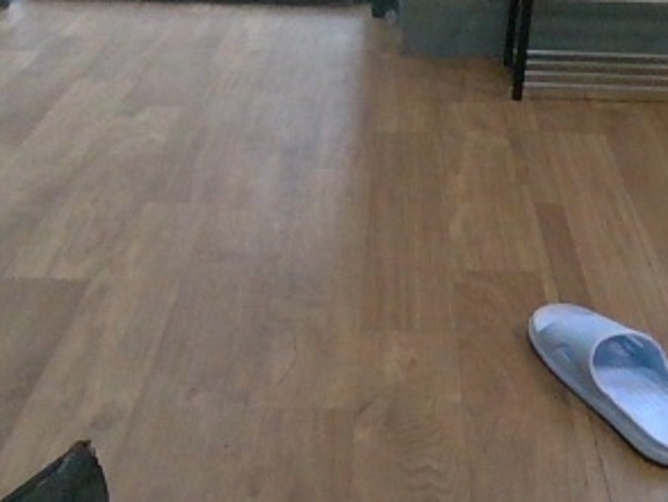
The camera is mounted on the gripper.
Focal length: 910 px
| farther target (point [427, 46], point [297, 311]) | Point [427, 46] |
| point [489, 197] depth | 1.22 m |
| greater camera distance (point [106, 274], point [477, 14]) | Point [477, 14] |
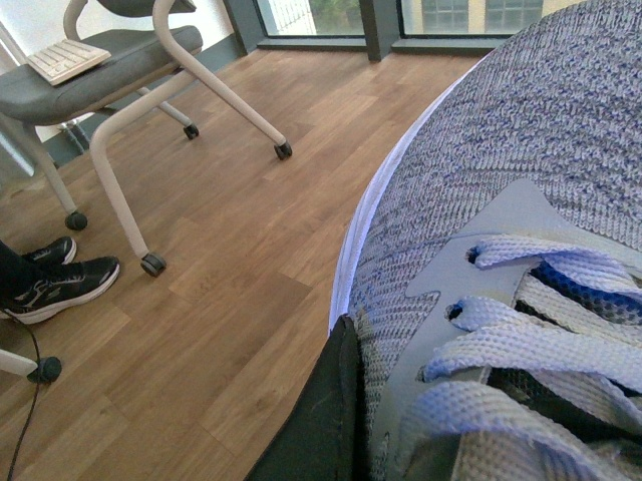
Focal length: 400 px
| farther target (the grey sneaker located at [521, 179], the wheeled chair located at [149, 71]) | The wheeled chair |
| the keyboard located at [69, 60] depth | 0.85 m |
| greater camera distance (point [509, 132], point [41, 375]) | Point [41, 375] |
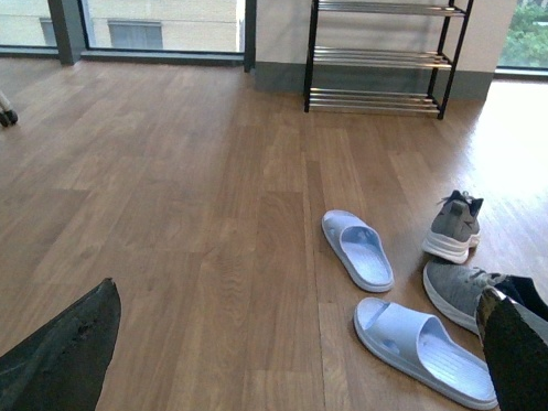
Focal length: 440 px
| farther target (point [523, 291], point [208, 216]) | Point [208, 216] |
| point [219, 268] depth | 0.87 m |
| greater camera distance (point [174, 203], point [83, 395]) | Point [174, 203] |
